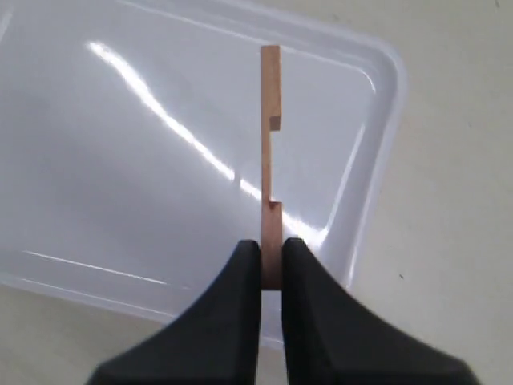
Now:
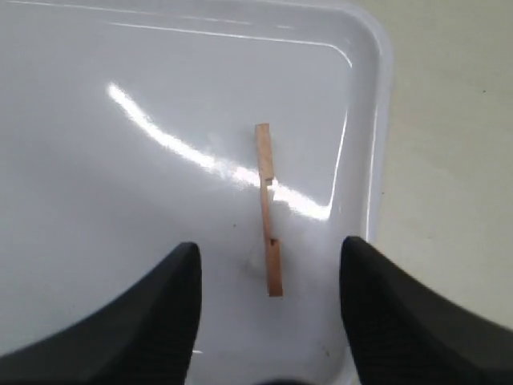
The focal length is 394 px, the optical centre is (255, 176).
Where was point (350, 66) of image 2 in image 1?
[374, 91]
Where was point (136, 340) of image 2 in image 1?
on the gripper
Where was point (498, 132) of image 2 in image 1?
[478, 163]
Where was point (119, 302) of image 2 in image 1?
on the gripper
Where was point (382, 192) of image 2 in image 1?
[382, 198]
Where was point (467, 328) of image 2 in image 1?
on the gripper
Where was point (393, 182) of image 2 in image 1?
[392, 190]
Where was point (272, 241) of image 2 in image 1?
moved
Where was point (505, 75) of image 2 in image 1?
[491, 119]
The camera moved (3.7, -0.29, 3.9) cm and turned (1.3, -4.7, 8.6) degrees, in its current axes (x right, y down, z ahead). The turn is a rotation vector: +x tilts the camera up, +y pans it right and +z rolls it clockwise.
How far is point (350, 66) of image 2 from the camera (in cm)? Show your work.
Match in image 1: (374, 91)
Lens distortion: small
With the camera's turn undone = (374, 91) rotated by (-1.3, 4.7, -8.6) degrees = (396, 78)
Shift in x = 396 - 350 = 46 px
Pixels from centre = 396 - 255 = 141 px
Depth = (focal length * move right - pixels from centre * move ahead) / shift = (394 * 3.7 - 141 * 3.9) / 46 = (1457.8 - 549.9) / 46 = 907.9 / 46 = 19.7 cm
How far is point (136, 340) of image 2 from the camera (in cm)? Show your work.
Match in image 1: it moves with the camera, so can't triangulate
Estimated depth ~ 6.6 cm
